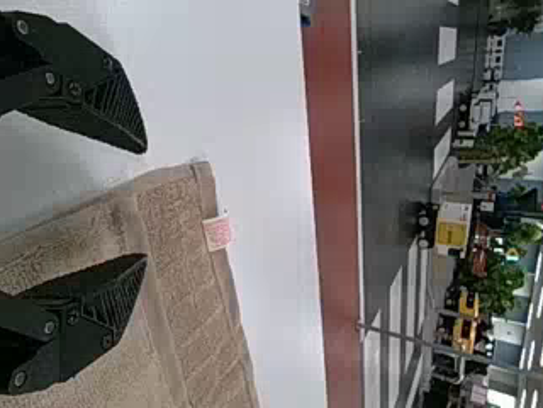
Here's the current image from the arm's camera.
Relative to the camera, the point at (143, 374) sits at a depth of 0.240 m.
The 3D distance between the point at (143, 374) and the point at (162, 145) comes to 0.150 m.
From the point at (414, 133) to the point at (335, 318) it is 2.846 m.
The range from the camera to the point at (414, 133) is 4.630 m.
Of the point at (537, 141) and the point at (99, 242), the more distant from the viewpoint is the point at (537, 141).
The depth at the point at (162, 145) is 0.239 m.
